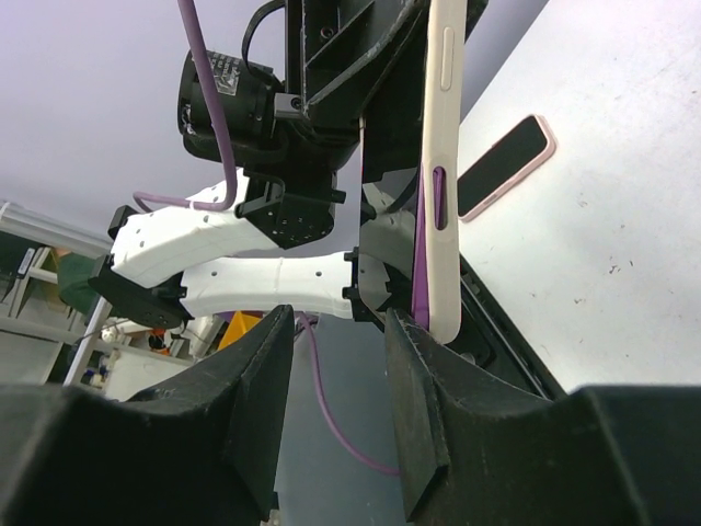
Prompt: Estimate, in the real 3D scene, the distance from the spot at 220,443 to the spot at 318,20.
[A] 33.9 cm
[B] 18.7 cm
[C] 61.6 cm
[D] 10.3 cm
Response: B

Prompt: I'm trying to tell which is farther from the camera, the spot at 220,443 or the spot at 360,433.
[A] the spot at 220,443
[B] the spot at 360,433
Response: B

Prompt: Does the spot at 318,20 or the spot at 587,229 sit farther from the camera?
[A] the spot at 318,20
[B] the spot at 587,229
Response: B

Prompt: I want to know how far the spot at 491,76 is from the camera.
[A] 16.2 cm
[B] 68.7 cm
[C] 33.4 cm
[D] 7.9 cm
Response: B

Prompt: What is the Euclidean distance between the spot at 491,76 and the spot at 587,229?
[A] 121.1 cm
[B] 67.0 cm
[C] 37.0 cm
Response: C

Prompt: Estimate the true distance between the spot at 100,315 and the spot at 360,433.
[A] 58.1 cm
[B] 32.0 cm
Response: A

